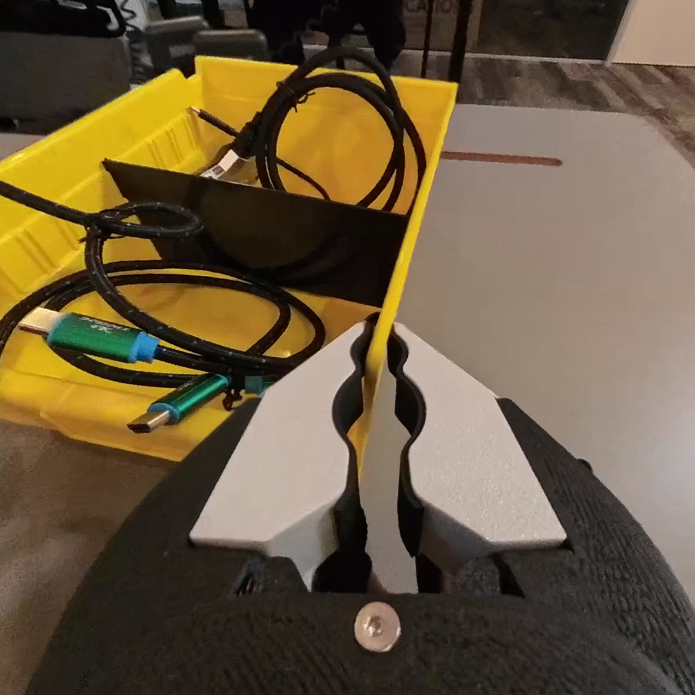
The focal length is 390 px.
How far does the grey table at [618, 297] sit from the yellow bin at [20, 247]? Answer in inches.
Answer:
around 15.1 inches
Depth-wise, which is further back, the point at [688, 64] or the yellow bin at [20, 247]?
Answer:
the point at [688, 64]
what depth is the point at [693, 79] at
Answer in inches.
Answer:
around 111.0 inches
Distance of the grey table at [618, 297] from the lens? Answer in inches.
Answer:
around 11.1 inches
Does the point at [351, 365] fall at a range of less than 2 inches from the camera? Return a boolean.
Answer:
false
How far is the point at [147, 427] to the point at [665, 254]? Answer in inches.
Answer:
around 15.9 inches
